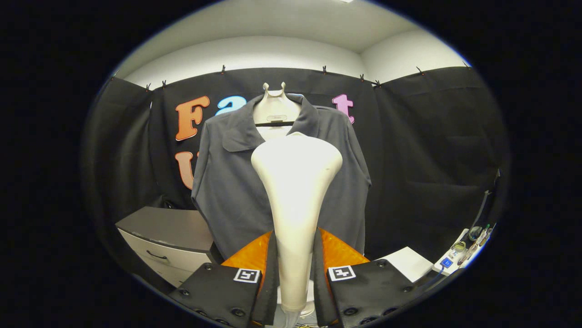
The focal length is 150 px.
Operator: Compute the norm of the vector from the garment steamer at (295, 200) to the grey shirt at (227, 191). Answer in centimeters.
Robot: It comes to 23.2 cm.
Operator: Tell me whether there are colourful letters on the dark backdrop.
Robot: Yes, there are.
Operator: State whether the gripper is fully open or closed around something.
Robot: Closed around something
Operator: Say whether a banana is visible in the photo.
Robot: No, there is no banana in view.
